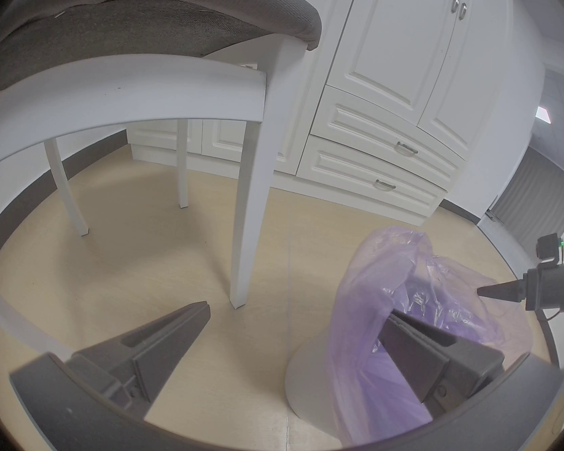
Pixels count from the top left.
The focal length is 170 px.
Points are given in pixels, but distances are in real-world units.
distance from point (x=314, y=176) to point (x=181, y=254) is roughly 22.2 in
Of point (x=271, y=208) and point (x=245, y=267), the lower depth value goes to point (x=245, y=267).
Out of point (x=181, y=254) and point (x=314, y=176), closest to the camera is point (x=181, y=254).
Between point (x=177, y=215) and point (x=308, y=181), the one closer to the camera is point (x=177, y=215).
